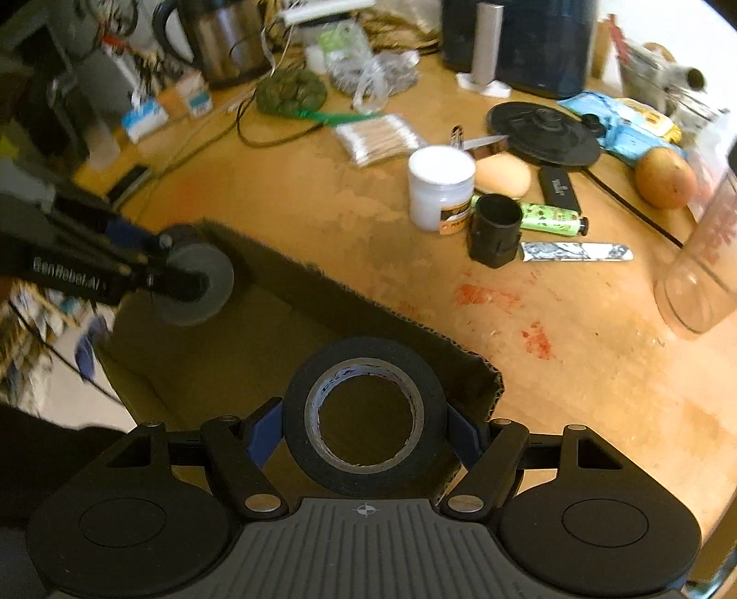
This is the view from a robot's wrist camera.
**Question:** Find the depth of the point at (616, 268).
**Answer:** roughly 256 millimeters

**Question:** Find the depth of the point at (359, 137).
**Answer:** roughly 329 millimeters

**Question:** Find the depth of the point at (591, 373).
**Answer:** roughly 217 millimeters

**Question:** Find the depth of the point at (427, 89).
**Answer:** roughly 430 millimeters

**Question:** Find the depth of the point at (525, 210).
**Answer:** roughly 269 millimeters

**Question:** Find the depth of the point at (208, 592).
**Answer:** roughly 32 millimeters

